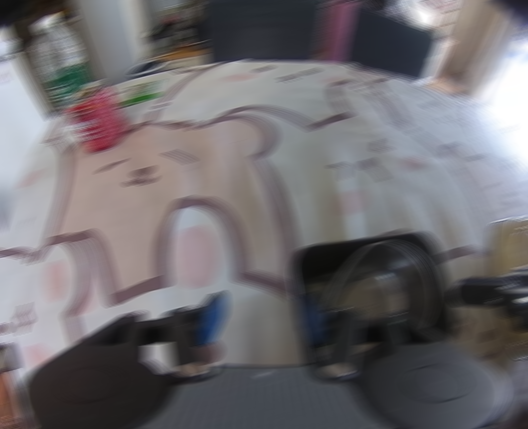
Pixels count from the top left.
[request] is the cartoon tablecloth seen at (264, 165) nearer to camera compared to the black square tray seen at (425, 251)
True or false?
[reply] False
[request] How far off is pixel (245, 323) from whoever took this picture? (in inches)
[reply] 7.9 inches
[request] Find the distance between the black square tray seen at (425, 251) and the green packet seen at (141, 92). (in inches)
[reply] 18.8 inches
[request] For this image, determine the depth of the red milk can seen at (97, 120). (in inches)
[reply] 9.4 inches
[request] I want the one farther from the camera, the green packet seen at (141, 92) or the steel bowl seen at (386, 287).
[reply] The green packet
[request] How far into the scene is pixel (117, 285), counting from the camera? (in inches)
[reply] 8.2 inches
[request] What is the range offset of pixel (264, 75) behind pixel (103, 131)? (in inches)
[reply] 4.2 inches
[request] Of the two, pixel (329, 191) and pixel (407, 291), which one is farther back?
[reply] Pixel (329, 191)
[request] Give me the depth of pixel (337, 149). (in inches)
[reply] 11.4 inches
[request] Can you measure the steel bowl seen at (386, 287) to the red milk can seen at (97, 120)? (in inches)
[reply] 15.2 inches
